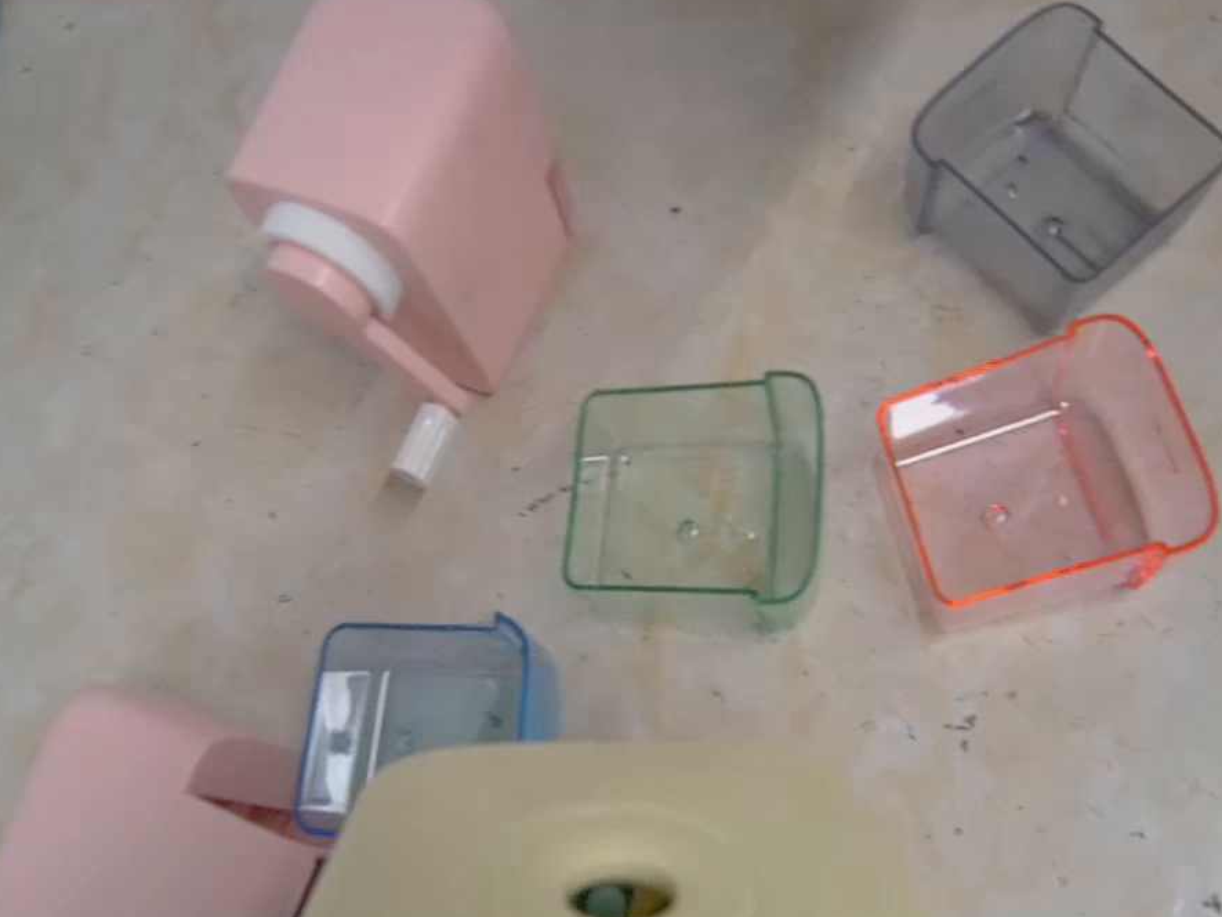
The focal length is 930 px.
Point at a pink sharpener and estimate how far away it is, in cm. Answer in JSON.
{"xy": [395, 180], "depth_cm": 20.6}
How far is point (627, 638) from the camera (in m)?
0.239
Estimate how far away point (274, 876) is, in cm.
18.5
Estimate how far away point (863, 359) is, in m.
0.248
